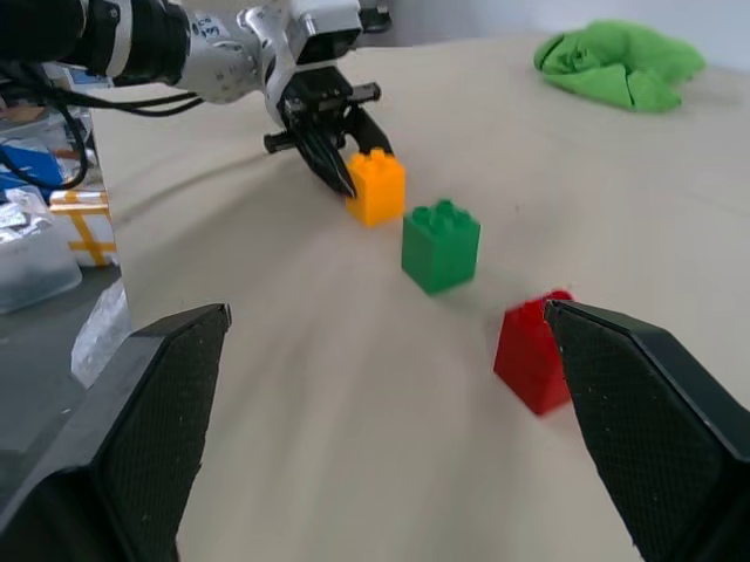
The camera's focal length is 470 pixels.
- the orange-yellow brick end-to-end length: 5.0 cm
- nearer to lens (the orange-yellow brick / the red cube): The red cube
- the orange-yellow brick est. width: 3.4 cm
